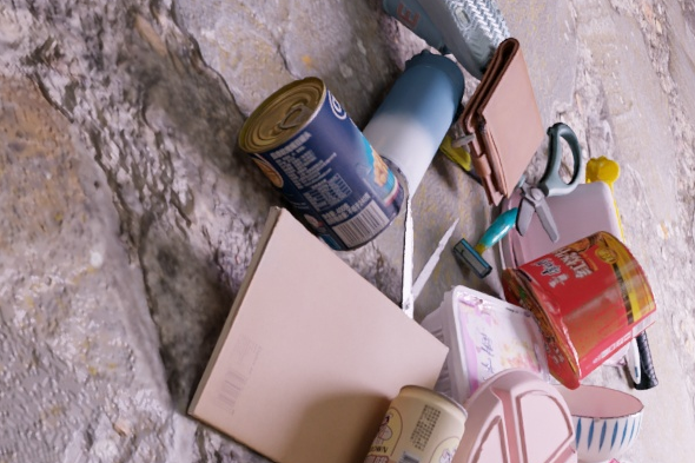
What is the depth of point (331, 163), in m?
0.766
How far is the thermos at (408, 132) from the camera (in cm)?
94.7
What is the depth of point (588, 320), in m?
1.017
